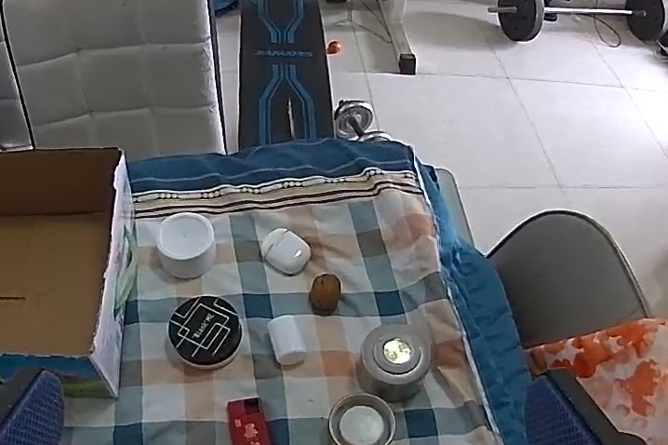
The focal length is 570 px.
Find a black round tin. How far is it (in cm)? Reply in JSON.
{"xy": [206, 331], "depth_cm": 57.1}
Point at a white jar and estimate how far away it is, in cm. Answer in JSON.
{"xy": [185, 244], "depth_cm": 63.1}
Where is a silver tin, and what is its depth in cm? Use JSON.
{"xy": [393, 360], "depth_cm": 55.5}
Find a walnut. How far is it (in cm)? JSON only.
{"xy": [326, 293], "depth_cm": 59.8}
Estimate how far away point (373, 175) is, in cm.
68.6
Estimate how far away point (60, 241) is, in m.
0.64
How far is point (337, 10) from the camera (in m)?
2.39
